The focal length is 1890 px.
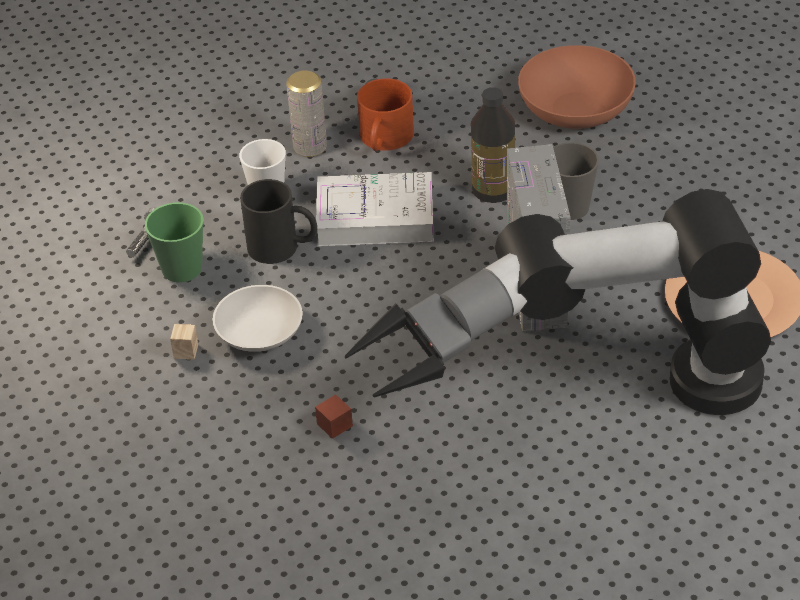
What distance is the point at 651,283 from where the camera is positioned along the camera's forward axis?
270.5 cm

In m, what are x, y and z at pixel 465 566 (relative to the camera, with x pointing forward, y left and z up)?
(2.357, -0.082, -0.333)

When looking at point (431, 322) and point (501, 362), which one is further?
point (501, 362)

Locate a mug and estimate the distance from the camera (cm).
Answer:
(272, 221), 271.3 cm

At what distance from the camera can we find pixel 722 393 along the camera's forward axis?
2.500 m

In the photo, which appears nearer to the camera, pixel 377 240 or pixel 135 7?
pixel 377 240

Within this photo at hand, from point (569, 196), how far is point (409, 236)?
0.242 meters

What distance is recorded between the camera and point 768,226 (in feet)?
9.124

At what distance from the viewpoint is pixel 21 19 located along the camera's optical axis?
323.8cm

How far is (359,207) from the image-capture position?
2797 mm

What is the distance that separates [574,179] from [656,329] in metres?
0.261

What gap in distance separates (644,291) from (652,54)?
560mm

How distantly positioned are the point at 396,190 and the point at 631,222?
353 mm

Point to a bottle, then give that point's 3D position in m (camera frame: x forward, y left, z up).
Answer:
(491,147), at (2.770, -0.134, 0.224)

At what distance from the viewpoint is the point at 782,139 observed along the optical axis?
9.587 feet

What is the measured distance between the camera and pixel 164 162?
2.947 m

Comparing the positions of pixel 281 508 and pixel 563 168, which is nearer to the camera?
pixel 281 508

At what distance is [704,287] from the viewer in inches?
92.49

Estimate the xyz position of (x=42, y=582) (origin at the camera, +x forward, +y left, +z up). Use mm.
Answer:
(2368, 449, -355)
